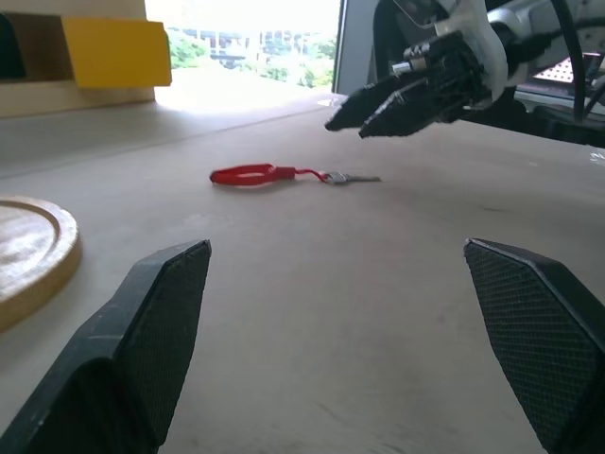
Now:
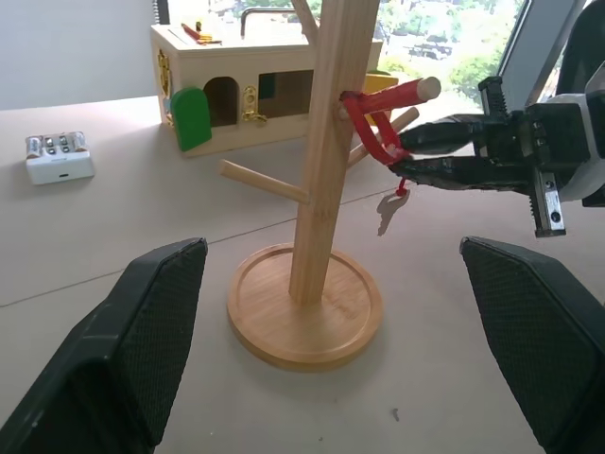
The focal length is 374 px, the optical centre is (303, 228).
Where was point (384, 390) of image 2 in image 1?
out of view
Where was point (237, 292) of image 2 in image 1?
out of view
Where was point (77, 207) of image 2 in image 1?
out of view
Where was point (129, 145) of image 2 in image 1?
out of view
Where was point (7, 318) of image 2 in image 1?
out of view
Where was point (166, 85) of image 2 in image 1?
out of view
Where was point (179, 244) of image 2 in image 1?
on the gripper
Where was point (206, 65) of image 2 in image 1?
out of view
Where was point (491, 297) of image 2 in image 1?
on the gripper
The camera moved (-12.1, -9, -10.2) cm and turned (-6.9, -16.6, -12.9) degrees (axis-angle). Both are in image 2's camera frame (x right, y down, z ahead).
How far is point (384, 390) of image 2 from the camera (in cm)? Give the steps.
Match in image 1: out of view, so can't triangulate
Depth by eye ~ 24.4 cm
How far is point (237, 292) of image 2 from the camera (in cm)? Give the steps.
Match in image 1: out of view, so can't triangulate
Depth by eye ~ 28.9 cm
